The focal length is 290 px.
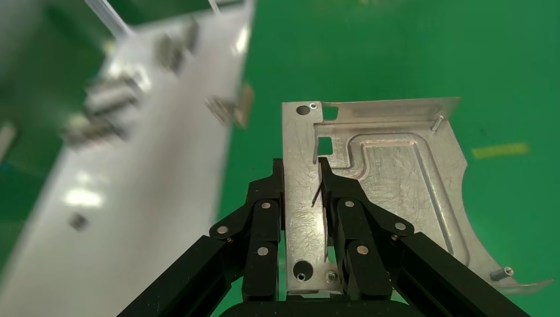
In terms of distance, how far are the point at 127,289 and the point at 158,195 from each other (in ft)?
0.370

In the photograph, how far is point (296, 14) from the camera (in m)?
0.478

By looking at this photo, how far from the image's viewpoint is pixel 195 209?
1.131 ft

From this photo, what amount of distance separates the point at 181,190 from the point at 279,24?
0.313m

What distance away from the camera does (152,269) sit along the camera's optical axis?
1.053 ft

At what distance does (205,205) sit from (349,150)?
0.210m

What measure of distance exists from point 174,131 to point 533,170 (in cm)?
43.0

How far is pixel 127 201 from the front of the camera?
374 millimetres

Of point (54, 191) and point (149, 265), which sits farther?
point (54, 191)

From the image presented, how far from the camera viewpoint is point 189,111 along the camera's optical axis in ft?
1.407

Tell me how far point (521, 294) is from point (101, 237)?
0.436 metres

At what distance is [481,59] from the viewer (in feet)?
1.172

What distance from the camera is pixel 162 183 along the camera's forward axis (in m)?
0.375

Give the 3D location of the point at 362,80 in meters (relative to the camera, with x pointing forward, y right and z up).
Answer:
(0.383, 0.109, 0.108)

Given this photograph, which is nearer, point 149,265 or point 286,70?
point 149,265

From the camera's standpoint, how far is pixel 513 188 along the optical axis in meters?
0.278

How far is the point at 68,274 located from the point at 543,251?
49.5 centimetres

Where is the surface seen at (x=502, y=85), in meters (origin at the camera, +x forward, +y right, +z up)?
(0.333, 0.259, 0.090)

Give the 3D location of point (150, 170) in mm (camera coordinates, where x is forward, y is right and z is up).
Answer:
(390, -178, -12)

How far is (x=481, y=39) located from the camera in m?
0.371
